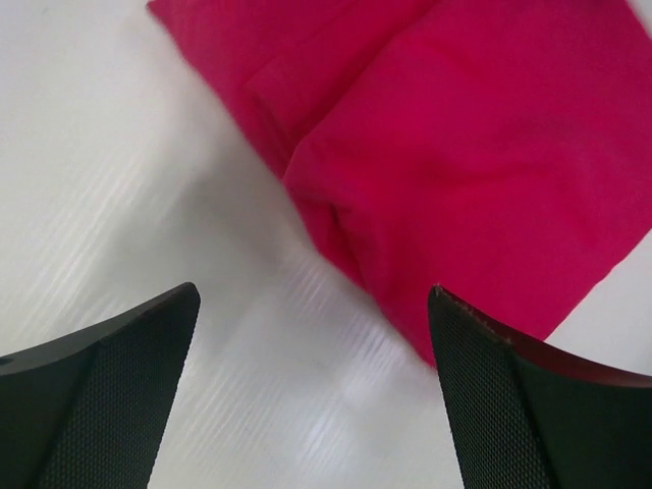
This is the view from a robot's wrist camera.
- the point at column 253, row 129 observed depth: 20 cm.
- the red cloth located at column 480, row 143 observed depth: 22 cm.
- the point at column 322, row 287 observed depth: 23 cm.
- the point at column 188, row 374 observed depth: 21 cm.
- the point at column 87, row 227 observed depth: 20 cm.
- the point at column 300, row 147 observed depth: 19 cm.
